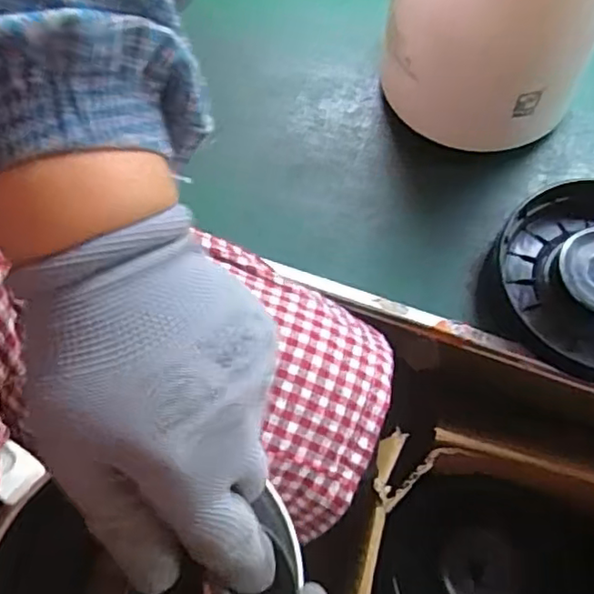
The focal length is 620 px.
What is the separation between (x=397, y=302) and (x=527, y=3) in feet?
0.651

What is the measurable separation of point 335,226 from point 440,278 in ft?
0.281

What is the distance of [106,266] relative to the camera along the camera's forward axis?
0.203 metres

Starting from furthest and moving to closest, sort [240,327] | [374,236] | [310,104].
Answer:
[310,104] > [374,236] > [240,327]

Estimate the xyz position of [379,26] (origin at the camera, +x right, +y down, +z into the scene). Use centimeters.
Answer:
(7.0, -22.9, 52.4)

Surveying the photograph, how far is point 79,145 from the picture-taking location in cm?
19.8

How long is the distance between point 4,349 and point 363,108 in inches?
12.60

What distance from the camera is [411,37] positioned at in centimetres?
43.0

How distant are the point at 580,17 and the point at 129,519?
350 millimetres

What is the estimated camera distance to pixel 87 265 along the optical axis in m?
0.202

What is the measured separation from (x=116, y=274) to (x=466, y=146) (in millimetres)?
333

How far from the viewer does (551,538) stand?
19.19 inches

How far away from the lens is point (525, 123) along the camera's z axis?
0.431 meters

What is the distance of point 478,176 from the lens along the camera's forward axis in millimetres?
472

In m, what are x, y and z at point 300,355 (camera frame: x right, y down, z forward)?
(0.002, 0.033, 0.351)

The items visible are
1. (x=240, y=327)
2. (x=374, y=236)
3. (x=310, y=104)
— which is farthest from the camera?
(x=310, y=104)

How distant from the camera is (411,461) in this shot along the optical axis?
1.423 feet

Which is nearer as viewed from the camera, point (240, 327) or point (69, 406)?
point (69, 406)

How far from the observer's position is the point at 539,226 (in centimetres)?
44.0

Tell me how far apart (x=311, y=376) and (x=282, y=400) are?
0.022 m

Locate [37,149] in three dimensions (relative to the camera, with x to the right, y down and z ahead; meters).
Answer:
(-0.080, -0.046, 0.194)

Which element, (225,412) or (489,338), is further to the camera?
(489,338)

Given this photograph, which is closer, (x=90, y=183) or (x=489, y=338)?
(x=90, y=183)
